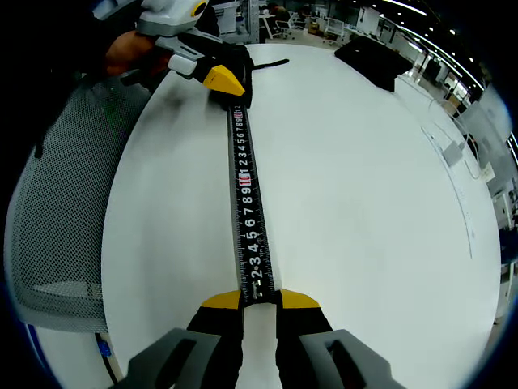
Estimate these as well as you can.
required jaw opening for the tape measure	22 mm
